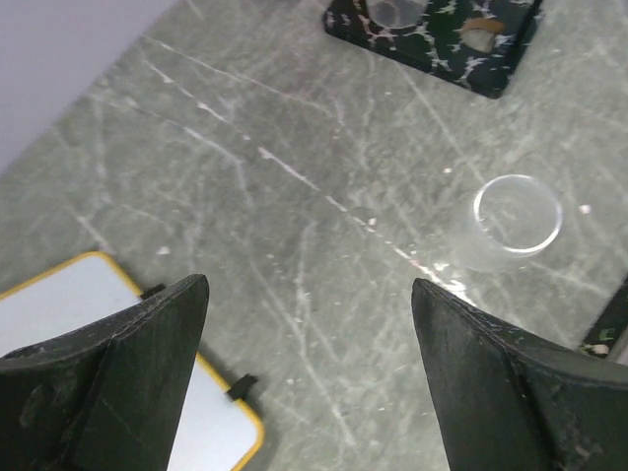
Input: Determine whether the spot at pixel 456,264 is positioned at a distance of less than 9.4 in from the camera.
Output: no
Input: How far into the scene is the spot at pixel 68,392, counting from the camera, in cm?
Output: 6.8 cm
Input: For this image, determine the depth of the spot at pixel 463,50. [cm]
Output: 48.9 cm
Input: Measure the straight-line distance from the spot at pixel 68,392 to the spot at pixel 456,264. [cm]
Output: 42.4 cm
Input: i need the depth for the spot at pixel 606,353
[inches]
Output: 16.2 in
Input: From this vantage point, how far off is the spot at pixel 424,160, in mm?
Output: 476 mm
